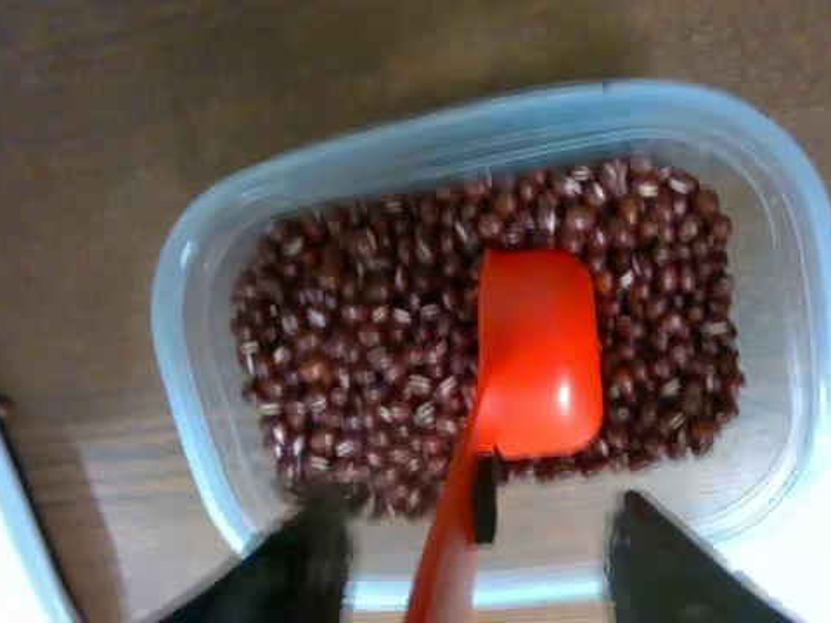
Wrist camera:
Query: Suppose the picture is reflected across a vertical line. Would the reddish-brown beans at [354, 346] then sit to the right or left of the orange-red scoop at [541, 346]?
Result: Right
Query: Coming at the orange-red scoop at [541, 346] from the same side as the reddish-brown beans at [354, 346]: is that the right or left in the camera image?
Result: Left
